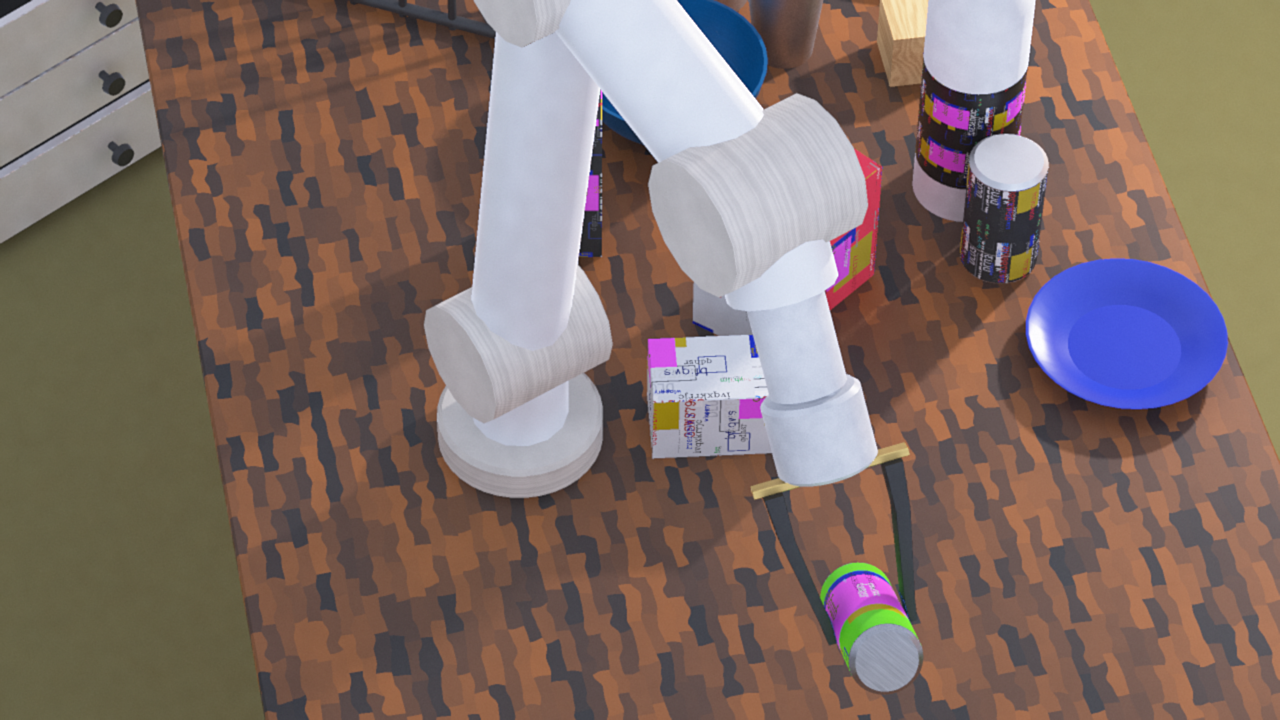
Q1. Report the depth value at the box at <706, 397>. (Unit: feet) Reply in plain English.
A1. From the viewpoint of this photo, the box at <706, 397> is 10.3 feet away.

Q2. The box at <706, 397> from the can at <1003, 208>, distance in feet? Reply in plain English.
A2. Measured point to point, the box at <706, 397> and the can at <1003, 208> are 1.0 feet apart.

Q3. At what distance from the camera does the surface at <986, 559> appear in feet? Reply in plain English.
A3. The distance between the lens and the surface at <986, 559> is 10.2 feet.

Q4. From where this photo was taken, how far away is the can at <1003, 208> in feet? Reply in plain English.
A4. The image puts the can at <1003, 208> at a depth of 10.6 feet.

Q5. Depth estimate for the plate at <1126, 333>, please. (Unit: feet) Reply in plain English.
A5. The distance between the lens and the plate at <1126, 333> is 10.7 feet.

